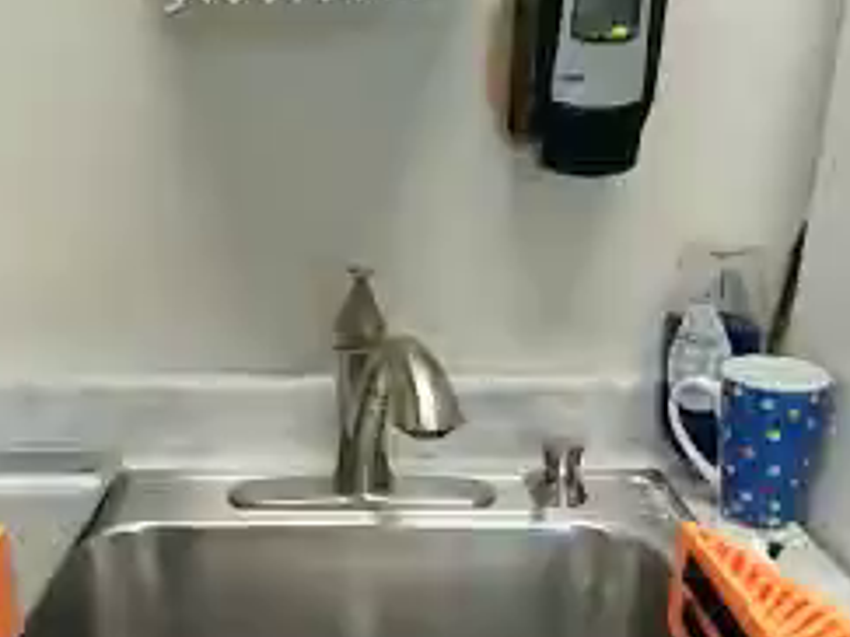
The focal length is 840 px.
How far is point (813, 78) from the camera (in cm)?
78.2
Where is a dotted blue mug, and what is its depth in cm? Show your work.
Pixel: (774, 397)
Endpoints: (742, 521), (761, 355)
Size in the image = sqrt((761 - 742)^2 + (521 - 355)^2) = 167 px
Physical size: about 15.2 cm
Distance from the camera = focal length * physical size / size in the image = 840 * 15.2 / 167 = 76.5 cm
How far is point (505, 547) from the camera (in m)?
0.783
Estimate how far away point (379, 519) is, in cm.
79.3
